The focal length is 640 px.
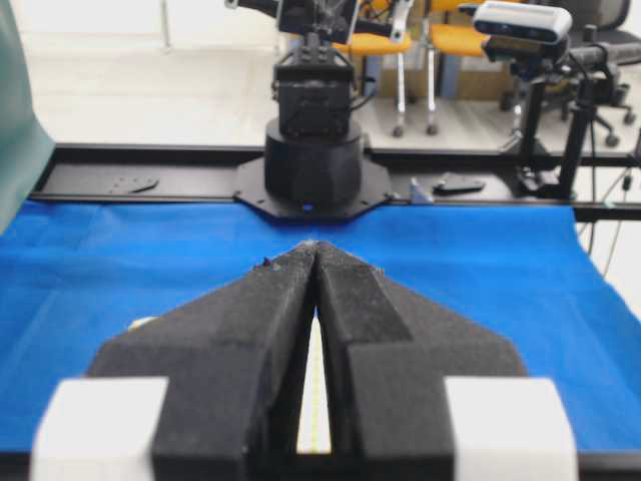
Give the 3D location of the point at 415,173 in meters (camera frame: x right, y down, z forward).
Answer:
(0.150, -0.089, 0.904)

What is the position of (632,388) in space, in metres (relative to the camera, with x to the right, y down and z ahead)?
(0.285, 0.134, 0.558)

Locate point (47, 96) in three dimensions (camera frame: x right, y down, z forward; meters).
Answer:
(-1.588, -0.849, 3.856)

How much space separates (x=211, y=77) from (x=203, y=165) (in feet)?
11.394

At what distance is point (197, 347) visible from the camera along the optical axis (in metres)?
0.090

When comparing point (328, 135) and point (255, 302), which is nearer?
point (255, 302)

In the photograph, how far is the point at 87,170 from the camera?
90.3 cm

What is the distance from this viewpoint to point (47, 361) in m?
0.562

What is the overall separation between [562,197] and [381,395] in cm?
82.9

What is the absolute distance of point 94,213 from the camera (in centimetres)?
79.3

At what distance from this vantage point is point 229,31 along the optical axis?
452.4cm

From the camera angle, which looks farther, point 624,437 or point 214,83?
point 214,83

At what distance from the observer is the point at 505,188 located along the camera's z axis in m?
0.870

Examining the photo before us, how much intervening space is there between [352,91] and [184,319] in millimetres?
646

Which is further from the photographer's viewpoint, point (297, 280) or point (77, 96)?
point (77, 96)

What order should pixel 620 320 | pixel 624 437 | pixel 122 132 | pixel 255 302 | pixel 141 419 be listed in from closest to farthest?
pixel 141 419 < pixel 255 302 < pixel 624 437 < pixel 620 320 < pixel 122 132

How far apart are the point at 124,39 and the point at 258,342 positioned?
5018 millimetres

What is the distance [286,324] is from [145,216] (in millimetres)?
695

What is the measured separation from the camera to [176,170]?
0.905m

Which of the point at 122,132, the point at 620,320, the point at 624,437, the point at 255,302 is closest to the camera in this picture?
the point at 255,302

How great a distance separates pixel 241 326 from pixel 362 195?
0.702 metres

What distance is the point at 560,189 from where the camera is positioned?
0.841 meters

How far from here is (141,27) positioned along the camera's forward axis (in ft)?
15.152
